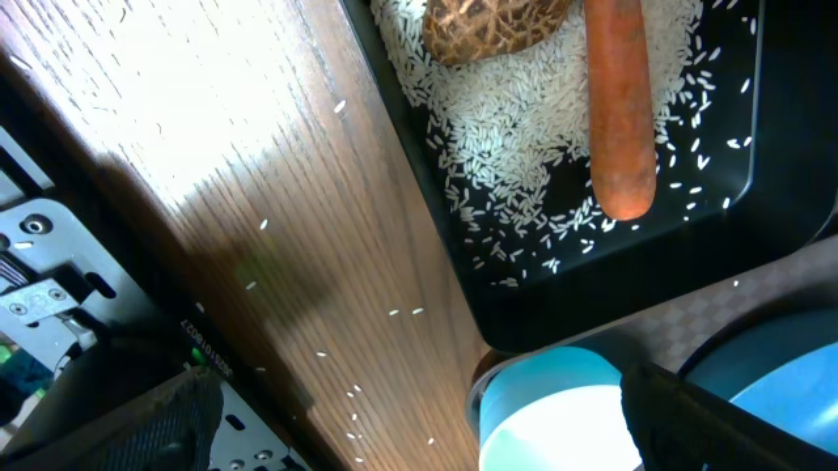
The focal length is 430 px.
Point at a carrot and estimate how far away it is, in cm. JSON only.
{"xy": [618, 60], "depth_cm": 17.0}
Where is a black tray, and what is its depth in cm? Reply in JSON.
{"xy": [656, 262], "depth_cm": 24.2}
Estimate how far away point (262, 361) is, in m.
0.264
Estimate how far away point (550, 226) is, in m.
0.237
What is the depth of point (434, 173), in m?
0.210
